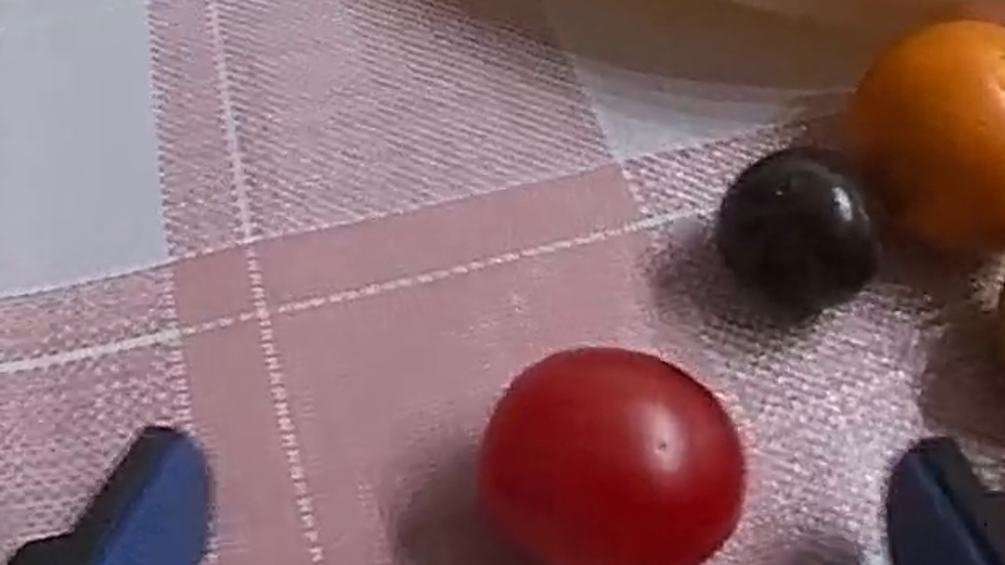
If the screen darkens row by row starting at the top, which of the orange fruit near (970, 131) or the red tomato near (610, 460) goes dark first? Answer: the orange fruit
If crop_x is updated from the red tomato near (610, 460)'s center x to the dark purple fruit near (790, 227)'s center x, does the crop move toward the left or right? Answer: right
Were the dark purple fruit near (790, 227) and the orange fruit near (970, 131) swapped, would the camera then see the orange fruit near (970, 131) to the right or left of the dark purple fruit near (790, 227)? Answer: left
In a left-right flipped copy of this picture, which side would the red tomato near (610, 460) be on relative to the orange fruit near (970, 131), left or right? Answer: right
